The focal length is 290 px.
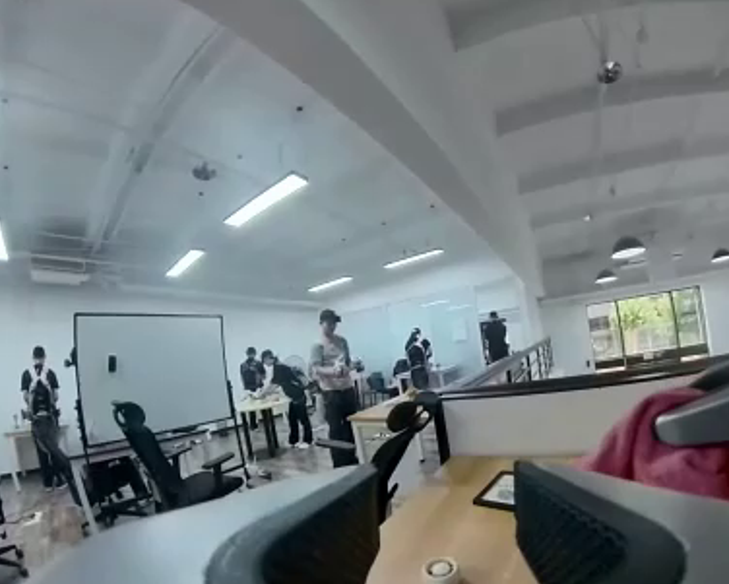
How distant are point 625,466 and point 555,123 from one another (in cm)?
429.0

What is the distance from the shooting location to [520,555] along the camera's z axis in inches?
15.53

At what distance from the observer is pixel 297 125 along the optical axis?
10.467 ft

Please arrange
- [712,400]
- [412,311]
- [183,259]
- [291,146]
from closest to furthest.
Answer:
[712,400], [291,146], [183,259], [412,311]

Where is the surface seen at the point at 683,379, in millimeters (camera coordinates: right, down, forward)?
(1022, 266, 559)

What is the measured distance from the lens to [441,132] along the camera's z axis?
1.446 metres

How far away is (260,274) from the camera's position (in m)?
6.697

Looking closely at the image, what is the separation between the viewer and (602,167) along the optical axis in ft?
11.571

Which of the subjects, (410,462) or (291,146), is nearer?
(410,462)

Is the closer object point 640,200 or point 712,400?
point 712,400

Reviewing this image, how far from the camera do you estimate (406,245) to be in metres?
6.732

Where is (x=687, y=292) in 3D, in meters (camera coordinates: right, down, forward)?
(6.901, -0.256, 3.924)

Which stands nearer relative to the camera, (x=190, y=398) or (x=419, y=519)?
(x=419, y=519)

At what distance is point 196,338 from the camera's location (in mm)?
2474

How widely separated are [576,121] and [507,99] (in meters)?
1.052

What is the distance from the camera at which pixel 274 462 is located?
11.821 ft

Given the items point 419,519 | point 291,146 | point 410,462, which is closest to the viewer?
point 419,519

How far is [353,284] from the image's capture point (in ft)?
24.139

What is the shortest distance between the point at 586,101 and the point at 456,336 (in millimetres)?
4740

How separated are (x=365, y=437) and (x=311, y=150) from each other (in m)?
3.293

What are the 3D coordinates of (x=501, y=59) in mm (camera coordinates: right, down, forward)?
(1157, -2355, 2309)

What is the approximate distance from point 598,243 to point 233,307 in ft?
25.711

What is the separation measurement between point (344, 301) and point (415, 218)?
2.894 meters
